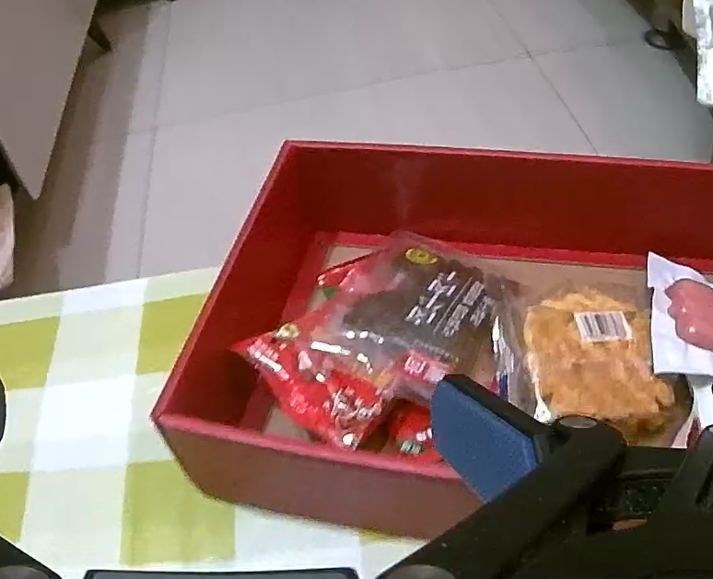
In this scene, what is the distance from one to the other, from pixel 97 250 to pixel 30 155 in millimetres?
152

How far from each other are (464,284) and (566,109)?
0.652 metres

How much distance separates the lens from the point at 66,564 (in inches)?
11.34

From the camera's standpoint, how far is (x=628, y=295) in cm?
35.9

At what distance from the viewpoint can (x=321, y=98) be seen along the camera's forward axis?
988 mm

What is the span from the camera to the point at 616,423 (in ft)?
0.944

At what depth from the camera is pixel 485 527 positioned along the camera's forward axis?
0.248 feet

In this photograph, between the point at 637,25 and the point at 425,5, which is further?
the point at 425,5

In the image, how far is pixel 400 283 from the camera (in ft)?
1.136

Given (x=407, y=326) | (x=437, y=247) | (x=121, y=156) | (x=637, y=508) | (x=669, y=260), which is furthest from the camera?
(x=121, y=156)

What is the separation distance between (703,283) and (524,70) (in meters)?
0.724

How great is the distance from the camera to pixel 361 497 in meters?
0.264

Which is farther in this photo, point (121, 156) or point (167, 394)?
point (121, 156)

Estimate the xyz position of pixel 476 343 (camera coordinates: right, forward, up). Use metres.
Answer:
(0.056, 0.314, -0.025)

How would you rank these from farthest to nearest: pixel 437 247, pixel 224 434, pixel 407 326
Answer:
pixel 437 247, pixel 407 326, pixel 224 434

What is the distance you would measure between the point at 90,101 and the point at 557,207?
0.925 metres

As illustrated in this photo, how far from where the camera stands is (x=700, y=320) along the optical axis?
310 millimetres

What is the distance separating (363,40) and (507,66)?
248mm

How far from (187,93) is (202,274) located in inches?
28.11

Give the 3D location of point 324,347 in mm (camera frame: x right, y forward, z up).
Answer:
(-14, 308, -26)

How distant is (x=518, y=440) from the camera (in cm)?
10.9

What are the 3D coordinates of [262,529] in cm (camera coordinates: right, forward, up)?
(-3.9, 29.8, -10.9)

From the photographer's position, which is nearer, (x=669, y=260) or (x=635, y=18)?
(x=669, y=260)
